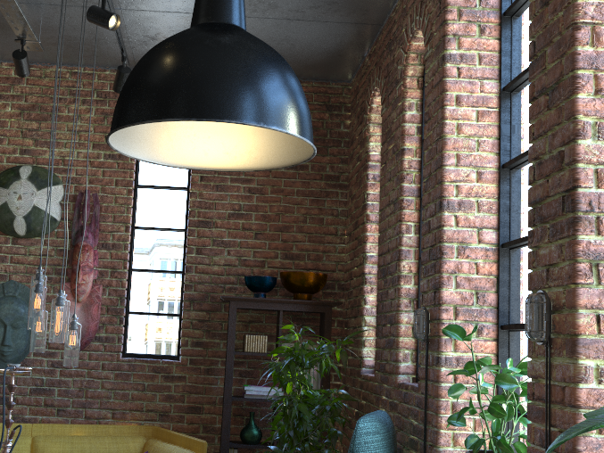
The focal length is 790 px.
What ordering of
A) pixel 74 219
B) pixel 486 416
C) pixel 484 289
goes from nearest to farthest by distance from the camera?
pixel 486 416 → pixel 484 289 → pixel 74 219

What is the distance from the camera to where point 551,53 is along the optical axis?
94.5 inches

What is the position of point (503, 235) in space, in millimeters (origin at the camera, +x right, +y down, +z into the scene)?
(847, 40, 3417)

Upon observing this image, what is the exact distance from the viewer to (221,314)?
5.55 m

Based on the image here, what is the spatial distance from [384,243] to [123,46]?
2.02 m

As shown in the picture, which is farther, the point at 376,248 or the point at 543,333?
the point at 376,248

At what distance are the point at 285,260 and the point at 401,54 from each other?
1919 mm

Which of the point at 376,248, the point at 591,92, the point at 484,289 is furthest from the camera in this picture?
the point at 376,248

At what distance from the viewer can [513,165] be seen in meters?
3.39

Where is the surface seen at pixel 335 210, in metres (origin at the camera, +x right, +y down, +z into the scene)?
(0.23, -0.12, 5.75)

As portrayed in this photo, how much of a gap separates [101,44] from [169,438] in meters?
2.69

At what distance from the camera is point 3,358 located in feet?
17.2

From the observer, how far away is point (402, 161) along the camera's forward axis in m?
4.19

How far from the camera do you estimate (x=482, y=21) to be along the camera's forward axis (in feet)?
11.7

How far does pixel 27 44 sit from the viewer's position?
4.89 meters

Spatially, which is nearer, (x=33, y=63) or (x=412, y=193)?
(x=412, y=193)

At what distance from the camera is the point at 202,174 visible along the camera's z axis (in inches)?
223

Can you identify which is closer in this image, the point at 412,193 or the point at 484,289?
the point at 484,289

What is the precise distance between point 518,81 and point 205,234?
2.82 meters

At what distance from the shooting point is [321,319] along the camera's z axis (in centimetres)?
543

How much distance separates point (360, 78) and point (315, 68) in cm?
35

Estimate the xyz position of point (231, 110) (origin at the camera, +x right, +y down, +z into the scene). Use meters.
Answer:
(-0.16, -0.26, 1.74)

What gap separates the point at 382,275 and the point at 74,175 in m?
2.45
